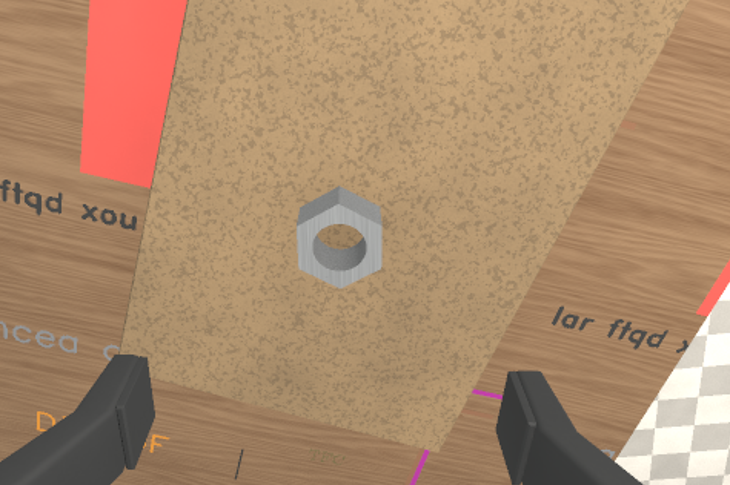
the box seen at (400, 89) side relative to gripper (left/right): right
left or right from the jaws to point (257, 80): left
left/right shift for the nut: 0.2 centimetres right
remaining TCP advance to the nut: 9.4 centimetres
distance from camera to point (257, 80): 20.3 centimetres
